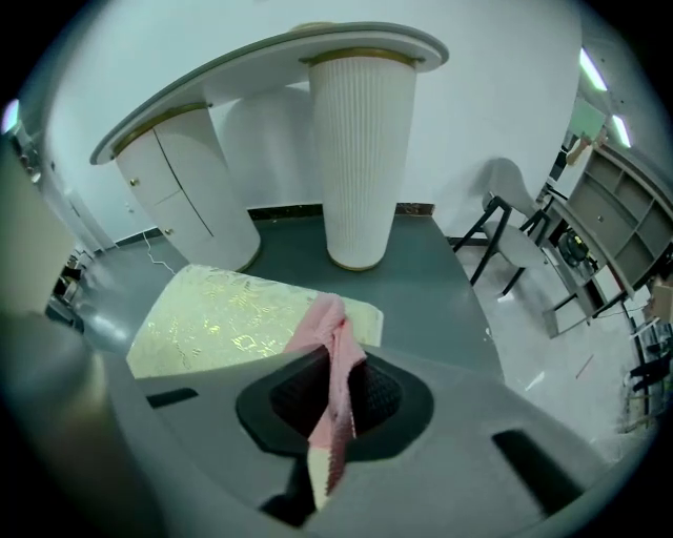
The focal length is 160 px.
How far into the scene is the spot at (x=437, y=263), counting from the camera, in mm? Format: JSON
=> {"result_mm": 731}
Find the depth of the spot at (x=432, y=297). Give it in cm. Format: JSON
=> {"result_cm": 61.2}
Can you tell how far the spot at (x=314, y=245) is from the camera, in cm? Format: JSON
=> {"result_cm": 85.6}
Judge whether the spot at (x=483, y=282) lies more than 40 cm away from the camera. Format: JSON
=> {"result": true}
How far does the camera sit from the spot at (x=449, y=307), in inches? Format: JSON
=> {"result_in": 22.7}
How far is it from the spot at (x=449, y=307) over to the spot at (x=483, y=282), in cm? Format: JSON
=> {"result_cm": 76.7}
